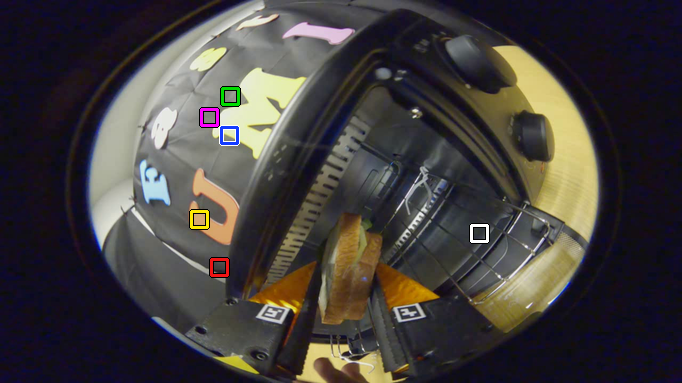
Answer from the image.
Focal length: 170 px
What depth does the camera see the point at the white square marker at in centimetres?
13.3

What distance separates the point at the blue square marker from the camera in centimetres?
46.4

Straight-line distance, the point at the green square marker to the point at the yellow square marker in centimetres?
58.1

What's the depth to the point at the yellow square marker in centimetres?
52.9

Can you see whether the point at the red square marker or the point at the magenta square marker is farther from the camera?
point at the red square marker

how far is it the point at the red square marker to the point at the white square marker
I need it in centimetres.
90.5

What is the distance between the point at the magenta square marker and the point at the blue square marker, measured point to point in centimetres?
17.6

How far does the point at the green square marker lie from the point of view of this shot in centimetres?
43.2

